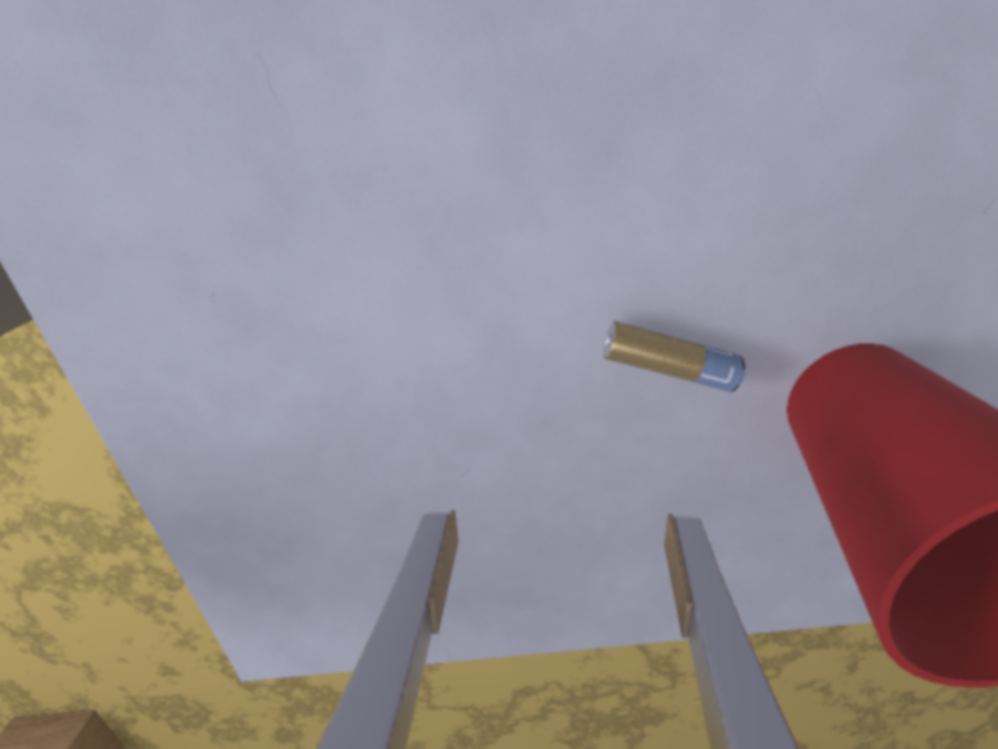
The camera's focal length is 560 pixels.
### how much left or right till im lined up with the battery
right: 0.039m

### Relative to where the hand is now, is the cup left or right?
right

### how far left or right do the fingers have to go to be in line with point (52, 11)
left: 0.147m

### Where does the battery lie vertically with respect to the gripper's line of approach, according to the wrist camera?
up: 0.008m

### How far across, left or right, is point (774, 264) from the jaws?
right: 0.074m

